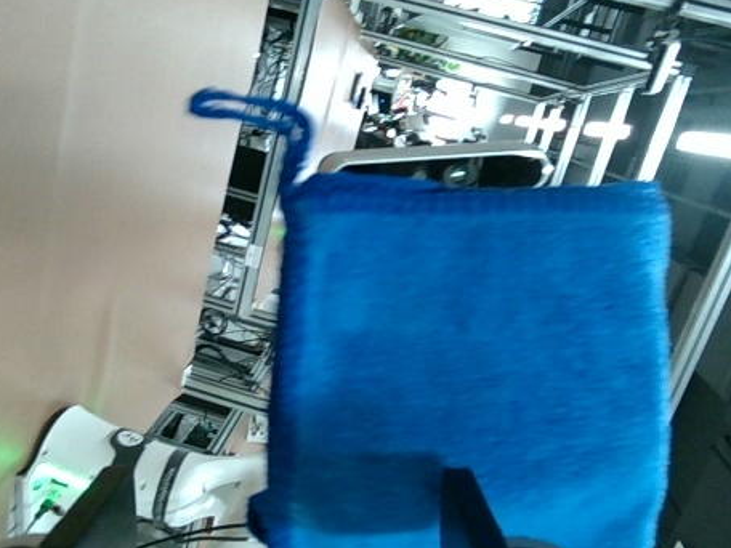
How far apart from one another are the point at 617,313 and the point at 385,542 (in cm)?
8.3

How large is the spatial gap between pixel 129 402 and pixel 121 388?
7.5 centimetres

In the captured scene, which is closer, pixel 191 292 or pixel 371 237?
pixel 371 237

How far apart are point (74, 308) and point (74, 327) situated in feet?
0.103

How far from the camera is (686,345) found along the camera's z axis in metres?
1.360

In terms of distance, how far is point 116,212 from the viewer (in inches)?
36.25

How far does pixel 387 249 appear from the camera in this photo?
0.145 meters

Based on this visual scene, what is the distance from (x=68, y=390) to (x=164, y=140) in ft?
1.428

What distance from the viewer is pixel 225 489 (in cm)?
91.3

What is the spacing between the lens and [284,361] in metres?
0.141

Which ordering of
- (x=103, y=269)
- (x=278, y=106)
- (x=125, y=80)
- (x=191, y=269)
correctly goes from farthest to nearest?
(x=191, y=269) → (x=103, y=269) → (x=125, y=80) → (x=278, y=106)

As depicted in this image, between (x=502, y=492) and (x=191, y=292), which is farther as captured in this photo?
(x=191, y=292)

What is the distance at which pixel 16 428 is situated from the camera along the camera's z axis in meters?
0.793

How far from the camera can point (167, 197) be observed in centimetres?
112.2

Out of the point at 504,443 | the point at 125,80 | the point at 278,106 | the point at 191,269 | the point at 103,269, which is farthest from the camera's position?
the point at 191,269

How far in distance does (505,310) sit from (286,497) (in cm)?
7.0

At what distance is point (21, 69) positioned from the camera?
24.11 inches

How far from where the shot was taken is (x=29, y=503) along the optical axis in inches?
33.33

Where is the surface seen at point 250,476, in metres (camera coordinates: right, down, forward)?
(-0.173, 0.306, 0.925)

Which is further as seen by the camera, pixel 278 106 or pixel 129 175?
pixel 129 175

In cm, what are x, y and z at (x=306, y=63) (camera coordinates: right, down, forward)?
(-18.9, -67.6, 198.9)

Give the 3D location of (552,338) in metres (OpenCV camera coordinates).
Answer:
(0.047, 0.016, 0.159)

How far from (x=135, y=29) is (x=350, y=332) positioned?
82.8cm
